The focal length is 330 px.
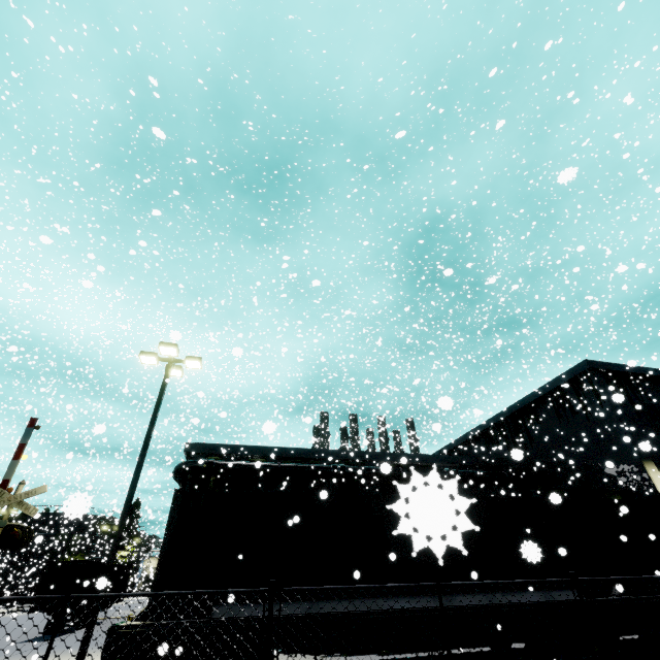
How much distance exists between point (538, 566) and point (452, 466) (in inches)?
843

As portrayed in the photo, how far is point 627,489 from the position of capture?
923 inches

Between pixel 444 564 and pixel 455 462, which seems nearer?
pixel 444 564

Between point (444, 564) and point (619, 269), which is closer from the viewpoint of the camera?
point (619, 269)

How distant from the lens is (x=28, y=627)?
2434 cm

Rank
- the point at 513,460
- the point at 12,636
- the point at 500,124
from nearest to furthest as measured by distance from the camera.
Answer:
the point at 500,124
the point at 12,636
the point at 513,460

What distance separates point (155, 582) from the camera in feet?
24.7

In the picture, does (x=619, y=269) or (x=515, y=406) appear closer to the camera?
(x=619, y=269)

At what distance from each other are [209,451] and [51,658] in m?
13.3

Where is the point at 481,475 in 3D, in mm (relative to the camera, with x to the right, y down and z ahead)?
(13041, 12595, 28484)

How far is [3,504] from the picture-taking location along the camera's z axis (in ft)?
37.0

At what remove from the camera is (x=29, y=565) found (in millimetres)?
51656

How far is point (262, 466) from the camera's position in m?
24.7

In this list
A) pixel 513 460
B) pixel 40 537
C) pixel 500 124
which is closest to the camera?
pixel 500 124

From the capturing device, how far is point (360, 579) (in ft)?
27.9

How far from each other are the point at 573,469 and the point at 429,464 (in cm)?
1160

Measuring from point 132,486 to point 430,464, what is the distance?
24.8m

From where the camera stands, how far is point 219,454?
83.1ft

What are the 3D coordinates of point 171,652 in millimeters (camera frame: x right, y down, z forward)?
(-3345, 6809, 6973)

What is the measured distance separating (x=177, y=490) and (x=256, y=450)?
18023 millimetres

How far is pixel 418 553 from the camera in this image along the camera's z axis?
30.0 ft

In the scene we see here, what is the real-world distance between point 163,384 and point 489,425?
34.1 metres

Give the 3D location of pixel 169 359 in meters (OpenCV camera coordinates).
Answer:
(-6.80, 1.25, 13.98)
